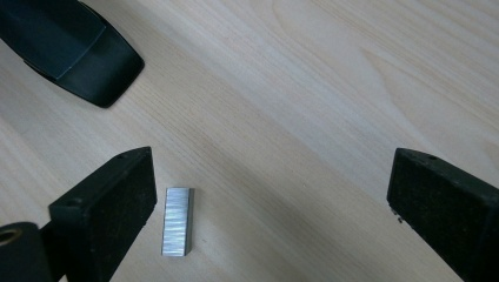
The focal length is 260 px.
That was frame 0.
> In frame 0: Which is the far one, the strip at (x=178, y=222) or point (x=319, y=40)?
Point (x=319, y=40) is more distant.
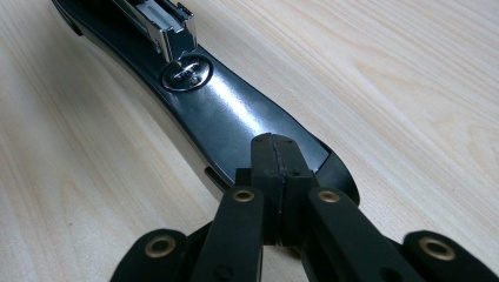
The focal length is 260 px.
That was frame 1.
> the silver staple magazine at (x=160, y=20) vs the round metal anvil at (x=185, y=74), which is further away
I think the round metal anvil.
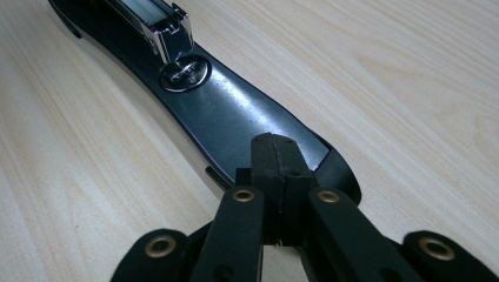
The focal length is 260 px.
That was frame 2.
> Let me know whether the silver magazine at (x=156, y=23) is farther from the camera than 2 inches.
yes
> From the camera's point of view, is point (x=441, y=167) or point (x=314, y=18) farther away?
I'd go with point (x=314, y=18).
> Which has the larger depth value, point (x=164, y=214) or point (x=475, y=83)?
Point (x=475, y=83), it's more distant.
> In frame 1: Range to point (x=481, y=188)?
I'd estimate 5.2 inches.
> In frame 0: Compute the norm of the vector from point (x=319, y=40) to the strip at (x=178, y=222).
They're about 5.3 inches apart.
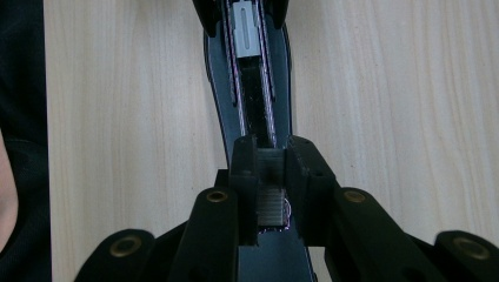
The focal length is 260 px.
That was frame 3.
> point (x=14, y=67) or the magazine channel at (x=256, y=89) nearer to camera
The magazine channel at (x=256, y=89) is nearer.
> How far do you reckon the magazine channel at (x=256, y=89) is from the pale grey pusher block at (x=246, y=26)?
Best guess: 1.2 inches.
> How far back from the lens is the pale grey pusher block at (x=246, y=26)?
Roughly 5.0 inches.
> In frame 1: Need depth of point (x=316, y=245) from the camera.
The camera is 2.6 inches from point (x=316, y=245).
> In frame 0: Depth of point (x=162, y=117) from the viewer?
That's 6.0 inches.
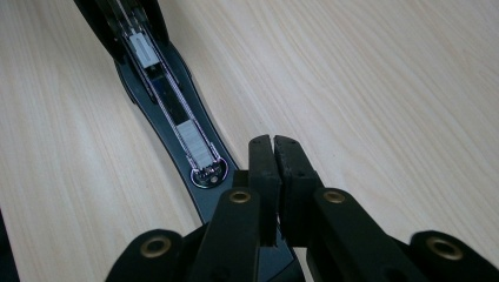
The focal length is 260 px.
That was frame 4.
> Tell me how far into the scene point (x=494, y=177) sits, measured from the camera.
About 8.8 inches.
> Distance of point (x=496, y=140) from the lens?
Depth: 9.3 inches.
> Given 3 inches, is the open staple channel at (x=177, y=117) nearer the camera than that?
no
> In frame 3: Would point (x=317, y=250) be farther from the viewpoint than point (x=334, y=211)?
yes
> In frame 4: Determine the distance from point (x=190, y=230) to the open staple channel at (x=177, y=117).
Approximately 3.3 inches.
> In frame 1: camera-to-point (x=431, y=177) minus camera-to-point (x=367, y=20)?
Around -2.3 inches, I think.
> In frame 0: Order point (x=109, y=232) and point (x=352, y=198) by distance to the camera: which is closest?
It looks like point (x=109, y=232) is nearer.
